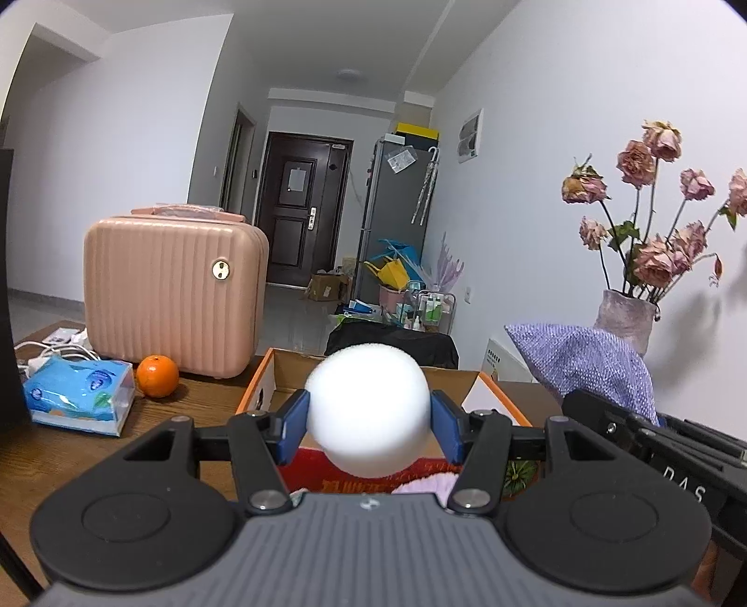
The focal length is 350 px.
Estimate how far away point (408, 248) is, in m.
2.72
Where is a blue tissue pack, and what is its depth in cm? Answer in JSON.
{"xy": [79, 395], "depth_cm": 28.5}
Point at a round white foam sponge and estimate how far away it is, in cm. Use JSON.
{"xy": [369, 409], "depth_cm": 12.6}
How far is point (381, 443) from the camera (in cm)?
12.4
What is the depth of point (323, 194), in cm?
454.9
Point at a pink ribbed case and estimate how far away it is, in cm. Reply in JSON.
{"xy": [159, 289], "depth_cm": 43.7}
